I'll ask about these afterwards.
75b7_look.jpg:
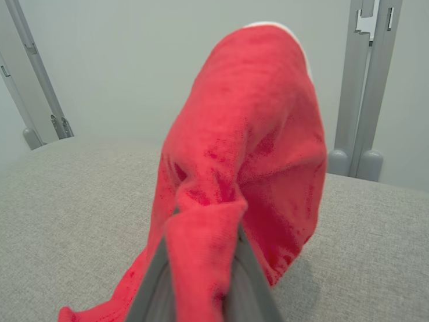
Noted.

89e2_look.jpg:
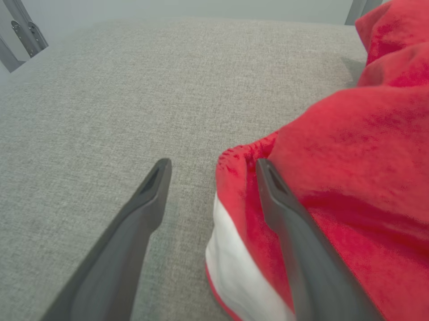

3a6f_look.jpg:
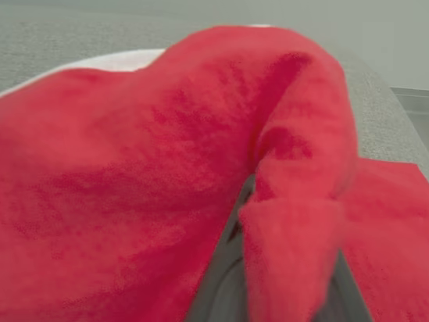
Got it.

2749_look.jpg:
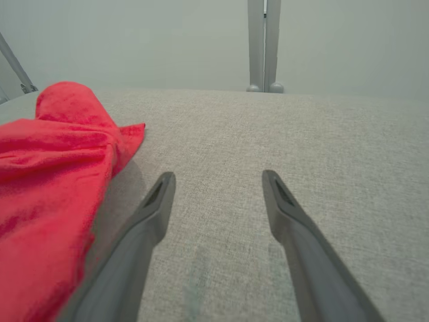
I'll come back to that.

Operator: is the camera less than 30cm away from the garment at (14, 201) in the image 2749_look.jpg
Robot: yes
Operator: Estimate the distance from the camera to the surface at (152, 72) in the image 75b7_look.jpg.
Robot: 76.2cm
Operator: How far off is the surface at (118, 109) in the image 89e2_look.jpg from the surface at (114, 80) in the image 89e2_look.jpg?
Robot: 4.6cm
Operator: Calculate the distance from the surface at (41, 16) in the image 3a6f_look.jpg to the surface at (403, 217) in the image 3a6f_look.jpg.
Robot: 30.1cm
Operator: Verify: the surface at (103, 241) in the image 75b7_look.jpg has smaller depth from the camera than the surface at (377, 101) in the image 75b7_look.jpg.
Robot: yes
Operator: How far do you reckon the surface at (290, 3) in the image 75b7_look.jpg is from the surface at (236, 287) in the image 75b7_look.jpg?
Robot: 58.1cm
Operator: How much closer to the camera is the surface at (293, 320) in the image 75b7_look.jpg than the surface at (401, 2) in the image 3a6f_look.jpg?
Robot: 43.9cm
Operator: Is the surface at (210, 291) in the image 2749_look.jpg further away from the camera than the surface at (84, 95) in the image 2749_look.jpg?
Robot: no
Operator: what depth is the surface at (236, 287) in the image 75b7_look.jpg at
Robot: 6.5cm
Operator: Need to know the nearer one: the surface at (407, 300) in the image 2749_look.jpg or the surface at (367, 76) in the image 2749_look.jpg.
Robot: the surface at (407, 300) in the image 2749_look.jpg
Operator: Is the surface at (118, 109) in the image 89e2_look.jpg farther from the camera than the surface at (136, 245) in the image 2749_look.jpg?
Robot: yes
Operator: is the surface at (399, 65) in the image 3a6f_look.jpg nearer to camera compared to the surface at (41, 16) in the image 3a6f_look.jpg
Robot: no
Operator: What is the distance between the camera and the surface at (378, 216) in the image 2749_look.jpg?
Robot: 14.8cm
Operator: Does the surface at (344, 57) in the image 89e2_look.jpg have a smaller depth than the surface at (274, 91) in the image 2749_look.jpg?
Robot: yes
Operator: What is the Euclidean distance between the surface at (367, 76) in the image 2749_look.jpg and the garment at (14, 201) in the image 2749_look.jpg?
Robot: 67.5cm
